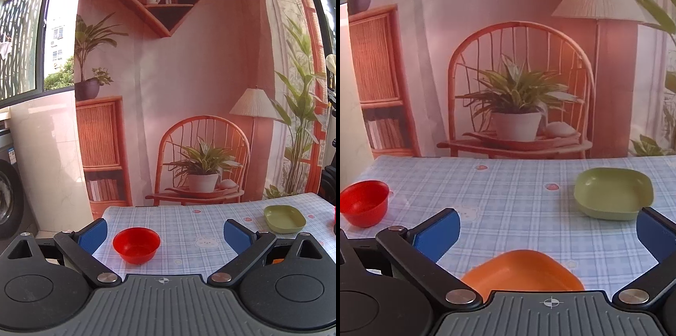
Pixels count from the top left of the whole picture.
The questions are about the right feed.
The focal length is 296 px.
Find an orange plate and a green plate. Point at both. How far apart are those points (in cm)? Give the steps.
Orange plate: pixel (521, 271), depth ≈ 38.4 cm
Green plate: pixel (613, 192), depth ≈ 56.8 cm
Offset in the image plane ≈ 18.3 cm
Depth offset = 56.8 - 38.4 = 18.4 cm
Total distance = √(offset in the image plane² + depth offset²) = √(18.3² + 18.4²) = 26.0 cm
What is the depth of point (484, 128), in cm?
85.7
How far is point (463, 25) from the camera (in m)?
0.725
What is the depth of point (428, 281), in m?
0.061
